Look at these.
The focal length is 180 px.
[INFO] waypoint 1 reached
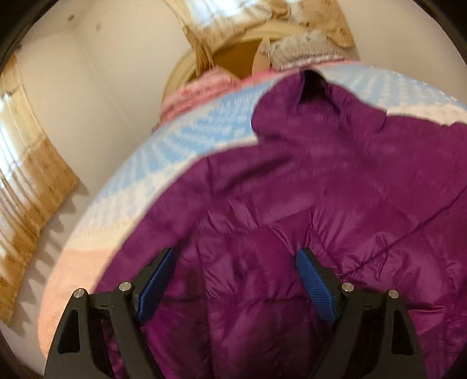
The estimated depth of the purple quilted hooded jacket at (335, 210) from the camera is 12.0 centimetres.
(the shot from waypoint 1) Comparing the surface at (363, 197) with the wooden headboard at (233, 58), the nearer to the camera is the surface at (363, 197).
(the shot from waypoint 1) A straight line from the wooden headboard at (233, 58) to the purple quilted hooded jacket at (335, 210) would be 160.1 centimetres long.
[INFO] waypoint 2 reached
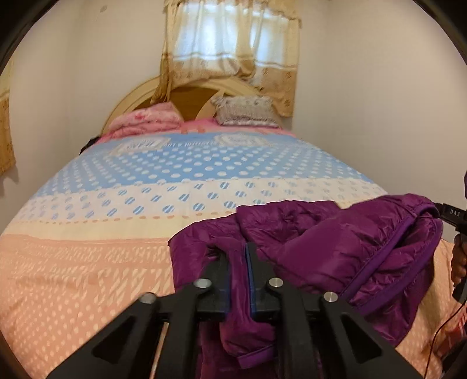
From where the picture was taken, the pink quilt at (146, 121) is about 110.8 centimetres away.
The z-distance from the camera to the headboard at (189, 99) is 148.1 centimetres.
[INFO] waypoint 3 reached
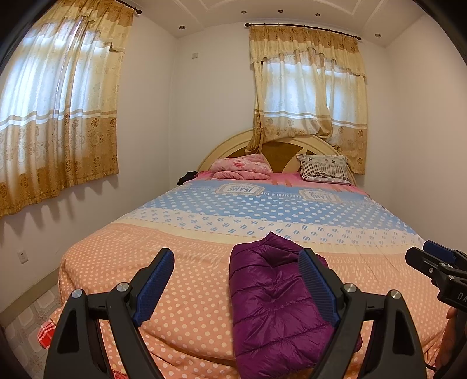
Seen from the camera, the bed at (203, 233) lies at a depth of 66.8 centimetres.
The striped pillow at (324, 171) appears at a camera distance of 166.1 centimetres.
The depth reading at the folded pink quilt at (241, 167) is 162.7 centimetres.
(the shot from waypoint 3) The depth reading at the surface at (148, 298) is 7.3 centimetres.
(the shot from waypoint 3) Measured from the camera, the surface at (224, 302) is 35.3 centimetres away.
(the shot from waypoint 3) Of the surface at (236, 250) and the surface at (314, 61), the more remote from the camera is the surface at (314, 61).
